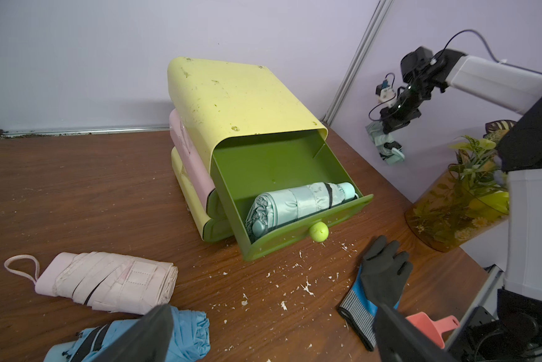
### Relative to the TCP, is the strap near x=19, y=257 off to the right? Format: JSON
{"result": false}

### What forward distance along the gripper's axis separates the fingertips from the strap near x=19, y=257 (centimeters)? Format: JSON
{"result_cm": 16}

